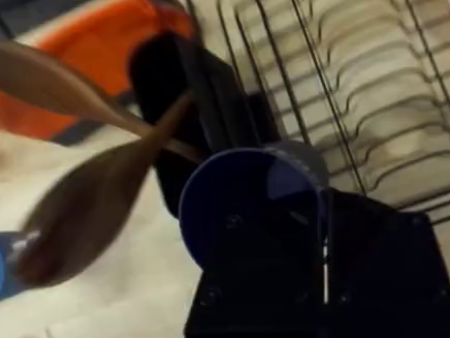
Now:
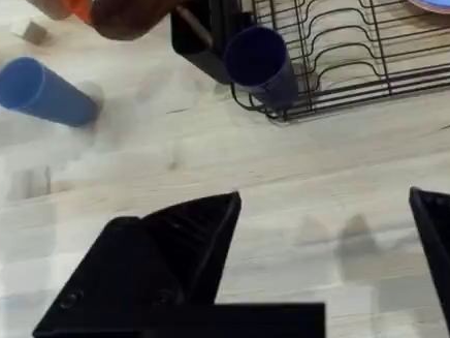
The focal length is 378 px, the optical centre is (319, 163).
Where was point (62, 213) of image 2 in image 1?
out of view
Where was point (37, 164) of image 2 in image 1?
[33, 329]
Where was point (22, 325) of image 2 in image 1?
out of view
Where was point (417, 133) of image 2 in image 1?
out of view
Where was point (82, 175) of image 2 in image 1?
[92, 336]
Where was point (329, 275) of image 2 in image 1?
out of view
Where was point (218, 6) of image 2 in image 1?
[219, 122]
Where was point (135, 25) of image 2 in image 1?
[109, 239]
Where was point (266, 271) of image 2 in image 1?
out of view
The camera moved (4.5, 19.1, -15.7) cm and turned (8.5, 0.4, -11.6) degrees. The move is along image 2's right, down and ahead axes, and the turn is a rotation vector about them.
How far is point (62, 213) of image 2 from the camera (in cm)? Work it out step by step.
Same point in image 1: out of view, so can't triangulate
Estimated depth ≈ 56.0 cm
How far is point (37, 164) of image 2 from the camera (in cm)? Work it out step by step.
Same point in image 1: (33, 329)
Lens distortion: small
Without the rotation = (33, 329) rotated by (-8.5, -0.4, 11.6) degrees = (-27, 333)
Parallax in y = 333 − 164 = 169 px
Pixels from centre = 333 − 163 = 170 px
Depth = (focal length × move down − pixels from centre × move ahead) ÷ parallax = (378 × 19.1 − 170 × (-15.7)) ÷ 169 = (7219.8 − (-2669)) ÷ 169 = 9888.8 ÷ 169 = 58.5 cm
